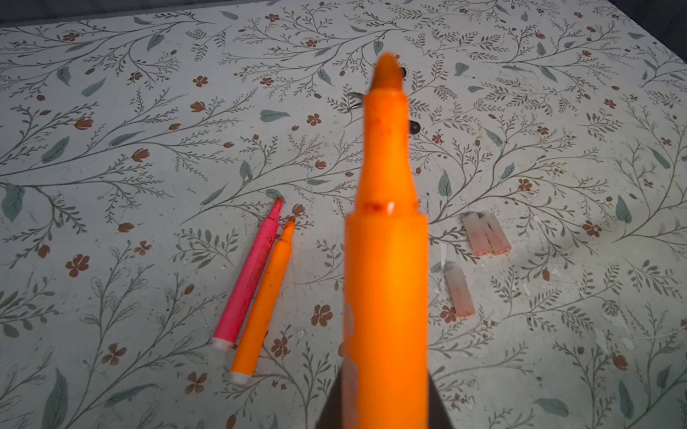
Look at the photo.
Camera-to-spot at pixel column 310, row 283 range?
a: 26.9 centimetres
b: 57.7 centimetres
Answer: a: 26.9 centimetres
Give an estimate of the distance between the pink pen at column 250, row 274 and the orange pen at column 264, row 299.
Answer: 2.3 centimetres
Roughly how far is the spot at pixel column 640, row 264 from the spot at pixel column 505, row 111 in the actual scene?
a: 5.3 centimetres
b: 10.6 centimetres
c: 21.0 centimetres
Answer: c: 21.0 centimetres
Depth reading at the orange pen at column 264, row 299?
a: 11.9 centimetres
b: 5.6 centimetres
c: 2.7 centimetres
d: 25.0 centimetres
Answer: d: 25.0 centimetres
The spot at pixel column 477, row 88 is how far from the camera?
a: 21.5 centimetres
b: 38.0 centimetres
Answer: b: 38.0 centimetres
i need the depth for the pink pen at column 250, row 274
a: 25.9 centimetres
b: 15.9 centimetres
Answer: a: 25.9 centimetres
